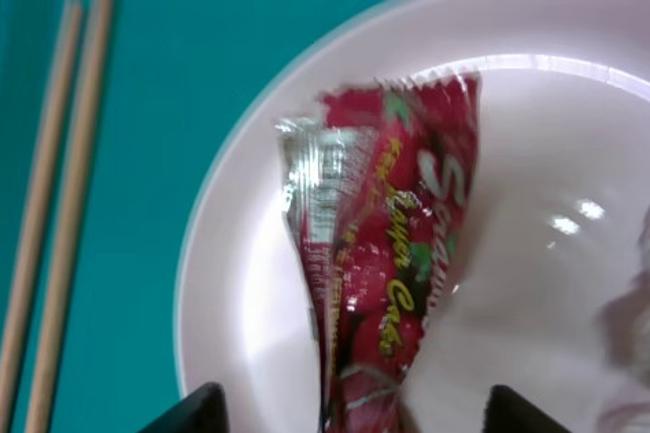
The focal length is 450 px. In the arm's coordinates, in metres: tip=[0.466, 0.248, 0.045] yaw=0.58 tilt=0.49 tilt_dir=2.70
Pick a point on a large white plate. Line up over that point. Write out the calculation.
Large white plate: pixel (639, 89)
Going straight down, the gripper lands at: (367, 389)
Gap right in the image ≈ 0.063 m
Gap up in the image ≈ 0.073 m
Image right, in the arm's axes = (cos(yaw), sin(yaw)) = (cos(0.58), sin(0.58)) = (0.836, 0.548)
Image up, in the arm's axes = (-sin(yaw), cos(yaw)) = (-0.548, 0.836)
Move = gap right × image right + gap up × image up = 0.063 × (0.836, 0.548) + 0.073 × (-0.548, 0.836) = (0.013, 0.096) m
New position = tip + move = (0.466, 0.248) + (0.013, 0.096) = (0.479, 0.344) m
Distance to move = √(0.013² + 0.096²) = 0.097 m
Lined up to begin with (within 0.02 m)? 0.097 ≥ 0.02, so no
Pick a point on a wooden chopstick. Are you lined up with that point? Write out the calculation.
Wooden chopstick: pixel (36, 206)
Going straight down, the gripper lands at: (367, 389)
Gap right in the image ≈ -0.149 m
Gap up in the image ≈ 0.050 m
Image right, in the arm's axes = (cos(yaw), sin(yaw)) = (cos(0.58), sin(0.58)) = (0.836, 0.548)
Image up, in the arm's axes = (-sin(yaw), cos(yaw)) = (-0.548, 0.836)
Move = gap right × image right + gap up × image up = -0.149 × (0.836, 0.548) + 0.050 × (-0.548, 0.836) = (-0.152, -0.040) m
New position = tip + move = (0.466, 0.248) + (-0.152, -0.040) = (0.314, 0.208) m
Distance to move = √((-0.152)² + (-0.040)²) = 0.157 m
Lined up (within 0.02 m)? 0.157 ≥ 0.02, so no
